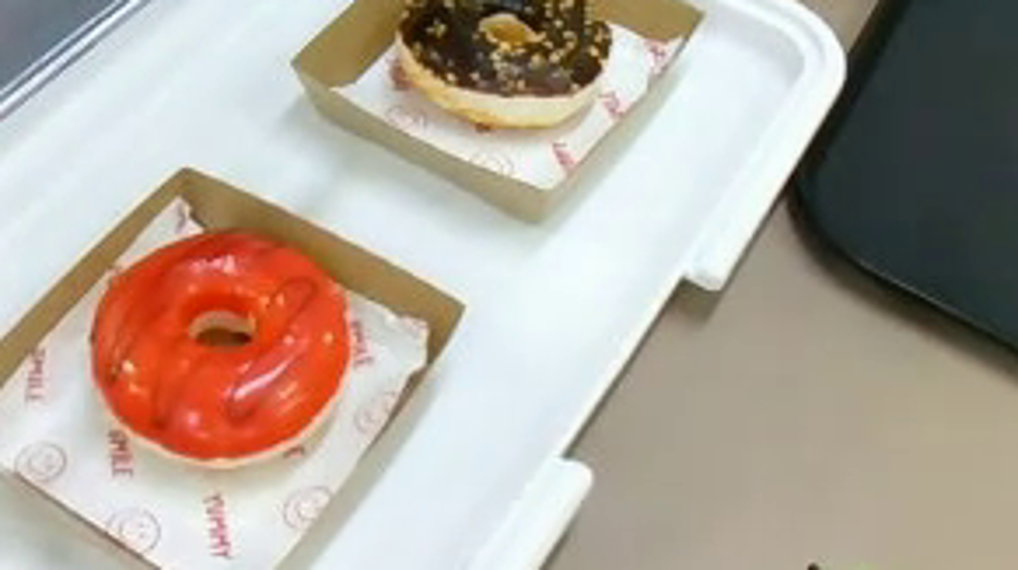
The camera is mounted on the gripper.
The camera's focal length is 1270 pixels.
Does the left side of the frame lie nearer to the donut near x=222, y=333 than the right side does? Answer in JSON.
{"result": "yes"}
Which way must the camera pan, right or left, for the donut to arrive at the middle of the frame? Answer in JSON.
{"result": "left"}
